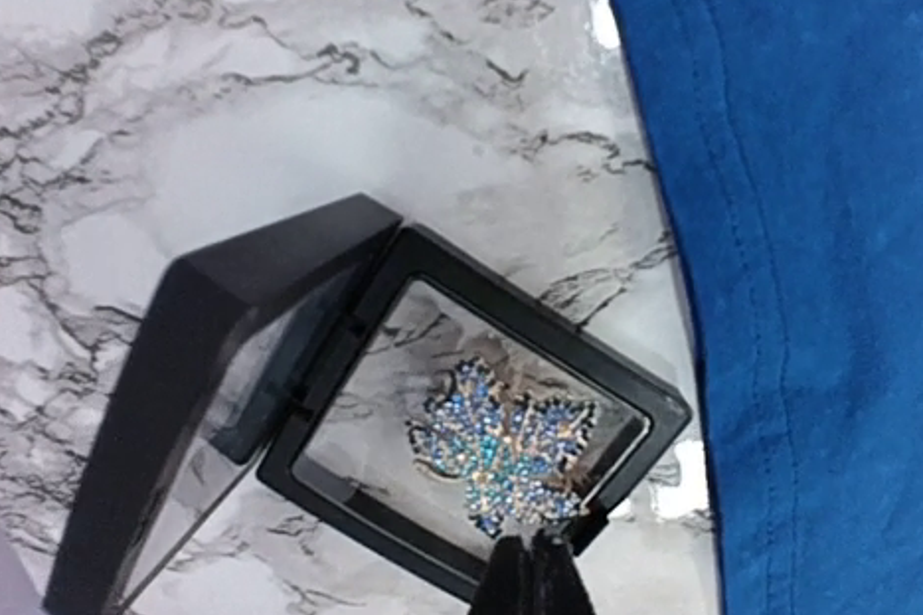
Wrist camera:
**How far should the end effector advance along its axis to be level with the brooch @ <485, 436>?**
~39 millimeters

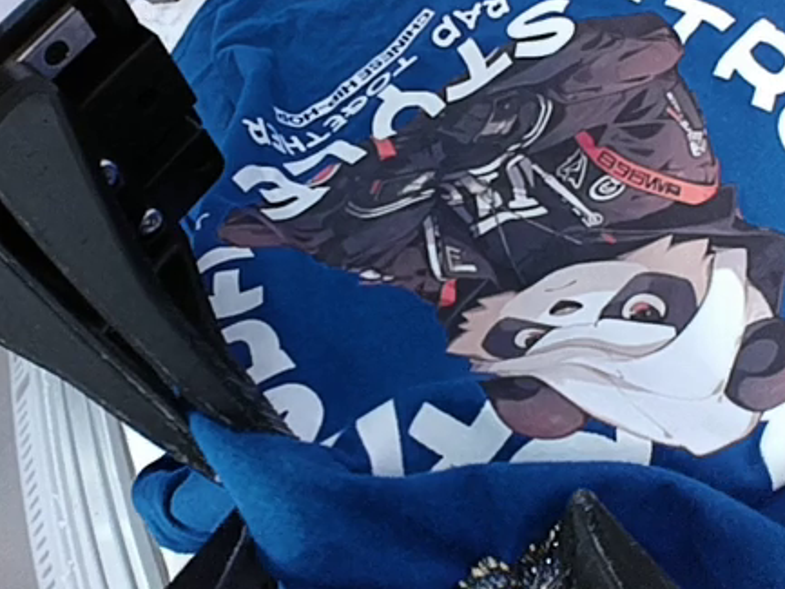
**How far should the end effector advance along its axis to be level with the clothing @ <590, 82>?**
~144 millimeters

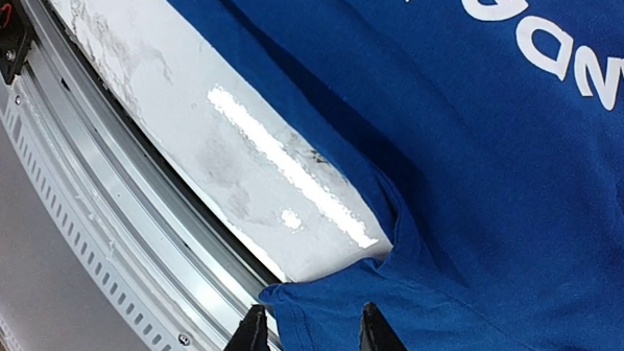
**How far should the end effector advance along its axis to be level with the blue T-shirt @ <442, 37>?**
~83 millimeters

